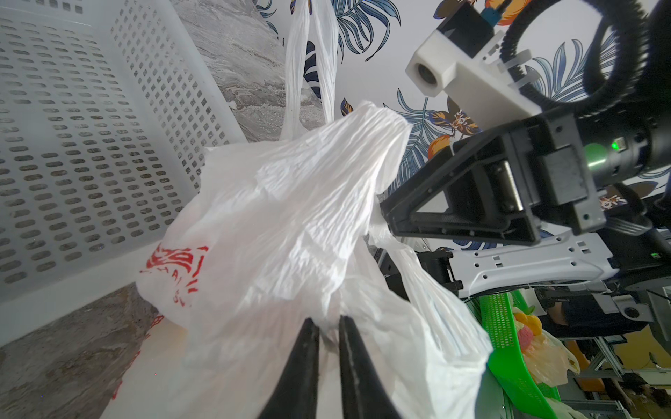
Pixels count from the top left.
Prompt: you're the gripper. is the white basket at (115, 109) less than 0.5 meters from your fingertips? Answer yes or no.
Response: yes

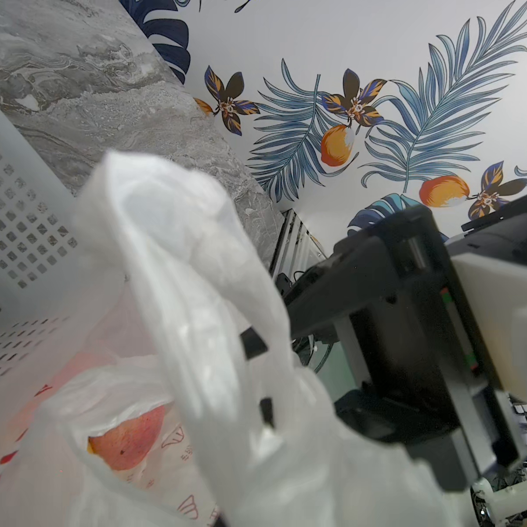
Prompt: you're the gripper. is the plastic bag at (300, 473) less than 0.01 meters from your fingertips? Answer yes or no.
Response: no

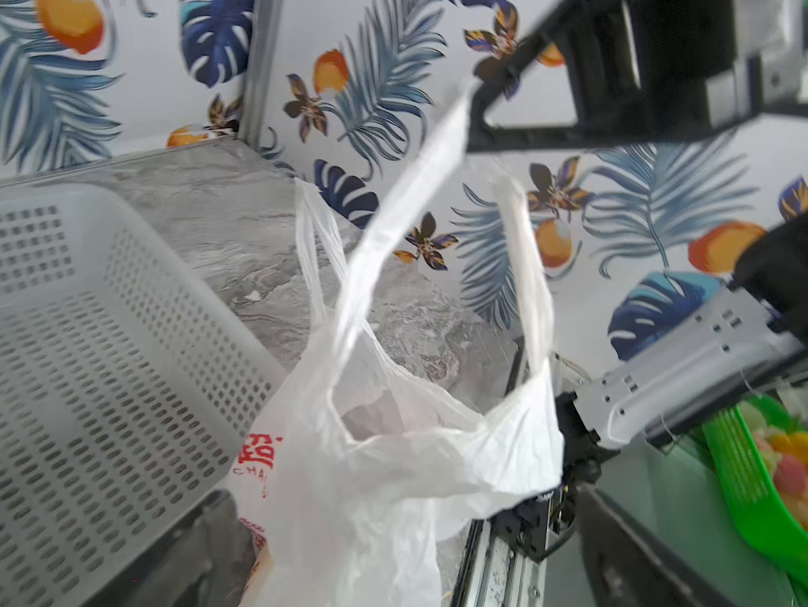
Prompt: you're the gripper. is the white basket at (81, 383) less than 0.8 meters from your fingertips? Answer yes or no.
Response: yes

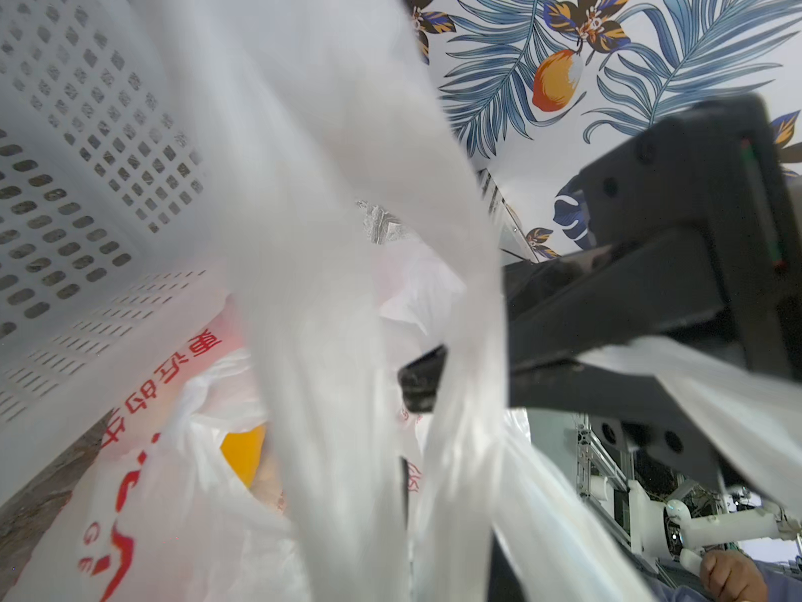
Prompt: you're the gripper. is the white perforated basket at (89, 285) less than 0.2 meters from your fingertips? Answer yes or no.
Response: no

